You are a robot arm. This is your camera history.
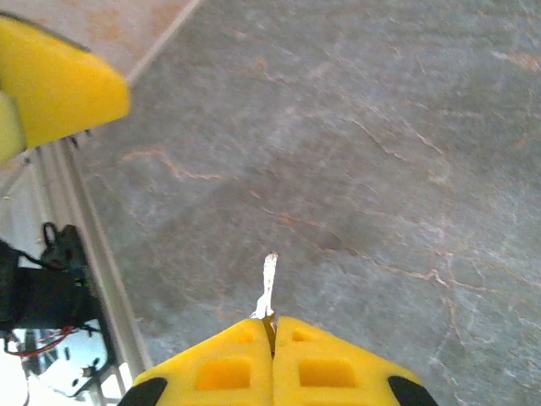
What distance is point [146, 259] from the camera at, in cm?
38.2 centimeters

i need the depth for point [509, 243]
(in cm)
21.9 centimeters

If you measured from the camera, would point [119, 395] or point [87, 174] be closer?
point [119, 395]

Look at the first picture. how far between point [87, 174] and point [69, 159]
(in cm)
6.6 centimeters

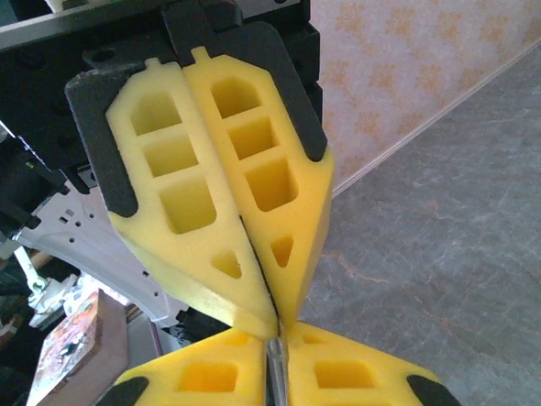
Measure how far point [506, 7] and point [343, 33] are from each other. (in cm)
30.8 centimeters

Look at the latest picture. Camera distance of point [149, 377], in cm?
6.5 centimeters

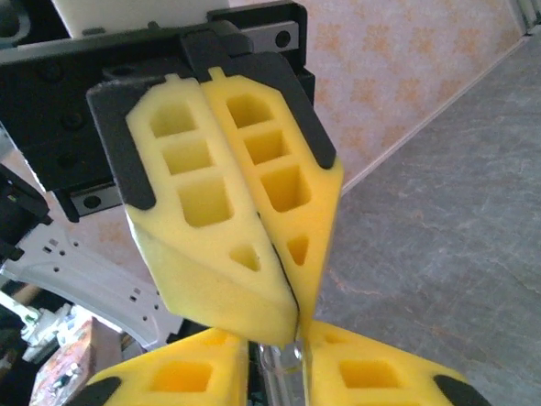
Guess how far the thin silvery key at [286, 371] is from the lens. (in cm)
47.8 centimeters

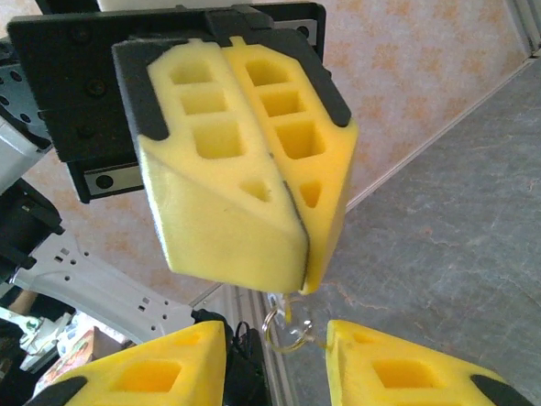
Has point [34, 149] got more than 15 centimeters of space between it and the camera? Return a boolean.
true

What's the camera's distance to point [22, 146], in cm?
24.7 centimeters

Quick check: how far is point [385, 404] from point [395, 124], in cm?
74.0 centimeters

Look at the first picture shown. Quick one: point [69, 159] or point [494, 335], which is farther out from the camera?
point [69, 159]

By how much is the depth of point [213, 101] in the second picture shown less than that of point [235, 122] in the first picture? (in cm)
29.2 centimeters

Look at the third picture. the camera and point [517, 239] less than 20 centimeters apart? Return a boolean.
false

